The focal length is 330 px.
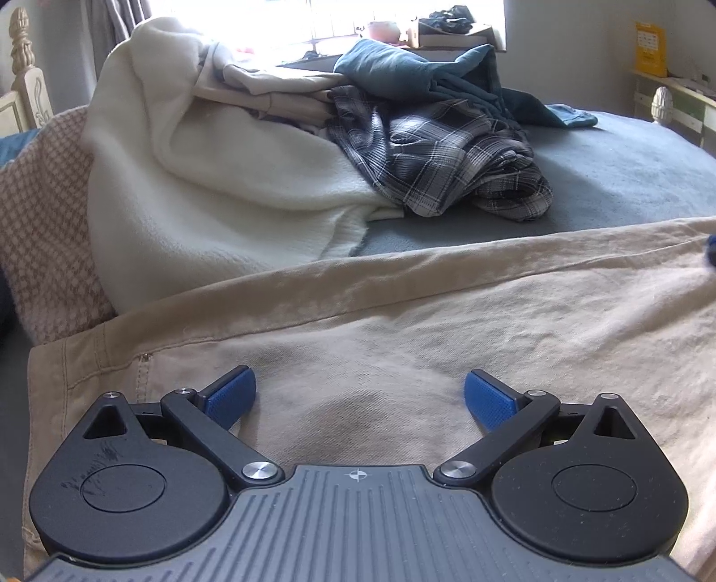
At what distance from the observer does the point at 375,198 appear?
268 millimetres

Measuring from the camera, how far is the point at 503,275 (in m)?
0.19

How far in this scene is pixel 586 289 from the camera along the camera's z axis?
17.5 cm

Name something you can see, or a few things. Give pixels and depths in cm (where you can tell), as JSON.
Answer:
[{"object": "plaid shirt", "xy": [443, 157], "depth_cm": 24.9}, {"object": "grey-blue bed cover", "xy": [627, 179], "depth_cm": 30.7}, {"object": "cream blanket", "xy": [202, 179], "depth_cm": 26.0}, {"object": "patterned pillow", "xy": [45, 224]}, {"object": "teal garment", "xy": [403, 67], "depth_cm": 29.4}]

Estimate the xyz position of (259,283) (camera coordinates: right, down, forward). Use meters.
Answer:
(-0.059, -0.007, 0.194)

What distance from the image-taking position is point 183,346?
17.3 centimetres

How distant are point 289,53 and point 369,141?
193.9 cm

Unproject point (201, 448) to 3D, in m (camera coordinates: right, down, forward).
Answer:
(-0.038, 0.037, 0.069)

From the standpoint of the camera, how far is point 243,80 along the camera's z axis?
27.9cm

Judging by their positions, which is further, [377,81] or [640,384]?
[377,81]

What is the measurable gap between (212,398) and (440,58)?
1528 mm

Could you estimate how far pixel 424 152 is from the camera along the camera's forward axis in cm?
26.0

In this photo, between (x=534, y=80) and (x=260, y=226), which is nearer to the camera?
(x=260, y=226)

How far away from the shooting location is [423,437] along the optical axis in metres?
0.12

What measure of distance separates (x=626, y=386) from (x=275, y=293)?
0.20 meters

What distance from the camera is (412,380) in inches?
5.64

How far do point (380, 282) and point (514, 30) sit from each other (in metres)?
1.55

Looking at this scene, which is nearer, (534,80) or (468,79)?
(468,79)
